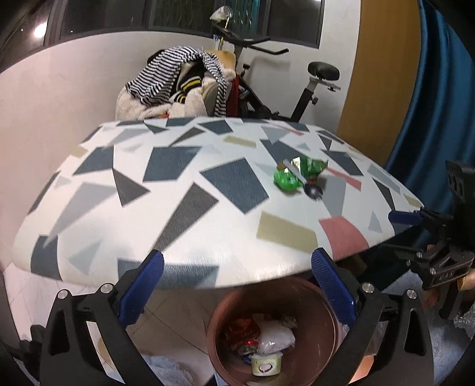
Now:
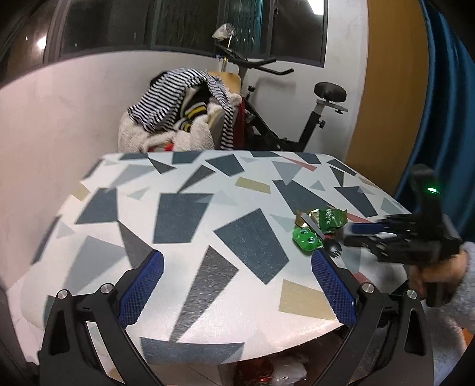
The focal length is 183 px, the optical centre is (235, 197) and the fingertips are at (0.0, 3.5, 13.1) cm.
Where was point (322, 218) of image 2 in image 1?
[304, 167]
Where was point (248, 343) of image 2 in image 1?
[223, 267]
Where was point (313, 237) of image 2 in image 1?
[293, 178]
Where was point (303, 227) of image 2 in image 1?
[284, 171]
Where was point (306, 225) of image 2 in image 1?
[287, 171]
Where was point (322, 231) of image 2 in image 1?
[304, 176]
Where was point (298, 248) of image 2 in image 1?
[278, 188]
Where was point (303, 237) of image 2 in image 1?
[284, 177]
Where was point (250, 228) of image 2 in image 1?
[234, 171]
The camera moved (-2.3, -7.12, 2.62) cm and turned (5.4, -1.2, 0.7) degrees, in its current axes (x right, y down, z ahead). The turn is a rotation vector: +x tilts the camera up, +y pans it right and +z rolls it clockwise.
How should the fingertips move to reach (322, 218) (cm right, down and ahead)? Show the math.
In image 1: (304, 167)
Lens distortion: too large to triangulate
Depth by eye ≈ 31.4 cm
Right of the camera ≈ 16.3 cm
Down from the camera ≈ 4.0 cm
Offset = (right, down, depth) - fingertips = (16.3, 4.0, 31.4) - (0.0, 3.5, 13.1) = (16.3, 0.5, 18.3) cm
Between the fingers? no
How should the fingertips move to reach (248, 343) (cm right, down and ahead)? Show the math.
In image 1: (223, 267)
Lens distortion: too large to triangulate
Depth by eye ≈ 16.0 cm
Right of the camera ≈ 1.5 cm
Down from the camera ≈ 16.6 cm
Offset = (right, down, depth) - fingertips = (1.5, 16.6, 16.0) - (0.0, 3.5, 13.1) = (1.5, 13.1, 2.9) cm
Between the fingers? no
